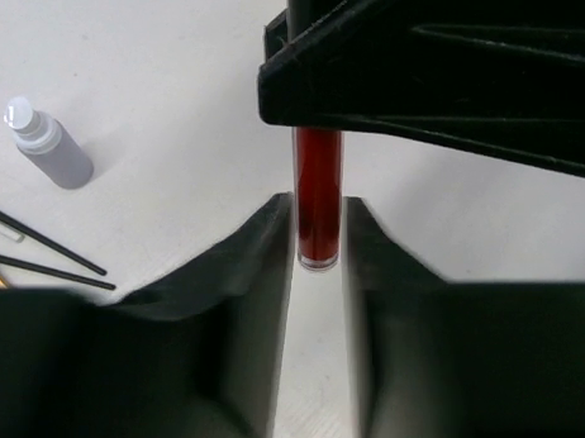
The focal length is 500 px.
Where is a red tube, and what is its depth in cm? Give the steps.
Pixel: (317, 199)
Edge pixels: (296, 199), (339, 199)
Span in the image = 339 - 296 = 43 px
Actual span: about 1.2 cm
Distance from the camera = focal length * actual span / span in the image = 500 * 1.2 / 43 = 14.0 cm
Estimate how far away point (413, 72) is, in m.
0.100
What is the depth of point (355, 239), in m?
0.106
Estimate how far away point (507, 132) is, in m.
0.104
